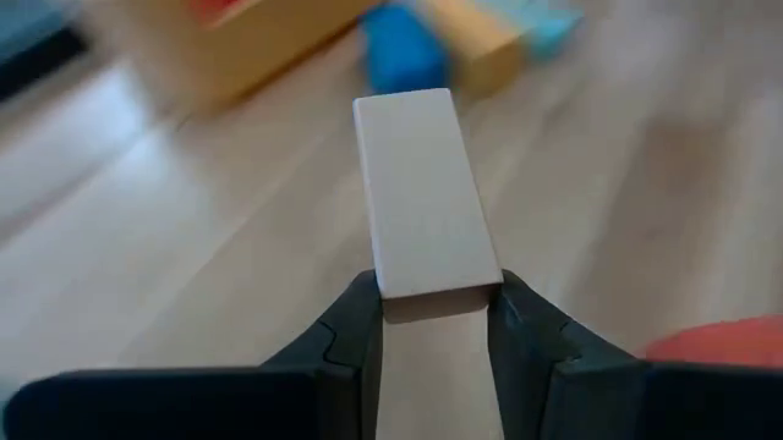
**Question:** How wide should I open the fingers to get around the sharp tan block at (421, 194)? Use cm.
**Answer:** 2.9 cm

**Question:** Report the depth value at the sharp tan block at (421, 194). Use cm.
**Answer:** 10.3 cm

